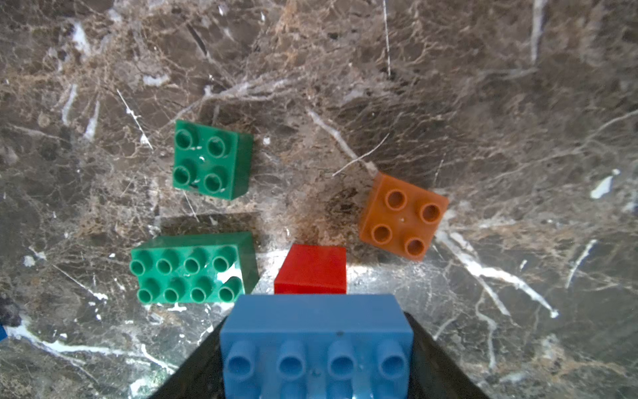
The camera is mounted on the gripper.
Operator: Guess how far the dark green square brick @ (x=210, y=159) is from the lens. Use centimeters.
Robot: 10.9 centimeters
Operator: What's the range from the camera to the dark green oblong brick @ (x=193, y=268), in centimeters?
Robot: 12.1 centimeters
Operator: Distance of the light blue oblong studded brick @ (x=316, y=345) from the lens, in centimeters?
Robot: 7.4 centimeters
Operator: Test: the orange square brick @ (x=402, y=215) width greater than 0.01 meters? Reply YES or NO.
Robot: YES
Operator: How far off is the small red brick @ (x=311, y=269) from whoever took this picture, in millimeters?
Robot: 110 millimeters
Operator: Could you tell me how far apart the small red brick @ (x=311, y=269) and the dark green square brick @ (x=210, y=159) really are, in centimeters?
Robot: 7.1 centimeters
